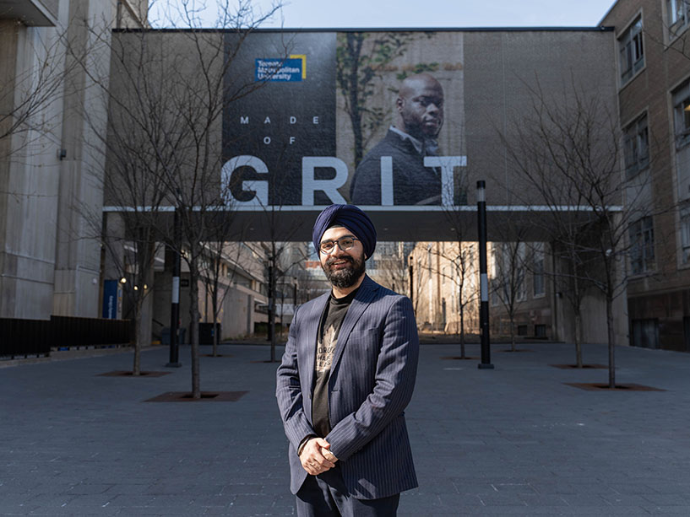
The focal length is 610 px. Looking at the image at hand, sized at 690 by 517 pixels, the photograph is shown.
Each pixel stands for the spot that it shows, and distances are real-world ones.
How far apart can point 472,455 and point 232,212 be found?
15700 mm

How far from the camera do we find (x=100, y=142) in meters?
24.4

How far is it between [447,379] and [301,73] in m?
17.6

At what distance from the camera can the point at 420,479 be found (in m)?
5.01

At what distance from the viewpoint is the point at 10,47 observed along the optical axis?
19.6 metres

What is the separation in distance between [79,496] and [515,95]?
82.3 ft

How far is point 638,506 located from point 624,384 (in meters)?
8.67

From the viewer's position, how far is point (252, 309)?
5522 cm

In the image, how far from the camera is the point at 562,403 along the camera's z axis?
9.43 meters

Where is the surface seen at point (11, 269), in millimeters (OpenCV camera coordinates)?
(-10817, 355, 19632)

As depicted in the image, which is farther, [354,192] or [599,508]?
[354,192]

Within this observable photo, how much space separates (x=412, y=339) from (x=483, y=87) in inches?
1025

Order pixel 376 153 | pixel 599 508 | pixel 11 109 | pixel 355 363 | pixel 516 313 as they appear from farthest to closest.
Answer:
pixel 516 313
pixel 376 153
pixel 11 109
pixel 599 508
pixel 355 363

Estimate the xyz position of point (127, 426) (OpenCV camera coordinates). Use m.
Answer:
(-2.68, 2.07, 7.46)

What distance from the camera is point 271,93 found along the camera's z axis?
26.3 m

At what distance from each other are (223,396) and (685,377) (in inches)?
387

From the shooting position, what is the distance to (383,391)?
213 cm

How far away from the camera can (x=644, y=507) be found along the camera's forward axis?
4.22m

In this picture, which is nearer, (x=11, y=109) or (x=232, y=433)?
(x=232, y=433)

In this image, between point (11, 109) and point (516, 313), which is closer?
point (11, 109)

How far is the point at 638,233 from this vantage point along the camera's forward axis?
2366cm

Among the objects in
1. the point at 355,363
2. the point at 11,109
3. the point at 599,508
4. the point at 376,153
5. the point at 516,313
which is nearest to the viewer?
the point at 355,363

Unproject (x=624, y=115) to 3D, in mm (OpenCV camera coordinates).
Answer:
(11662, -5991, 25242)
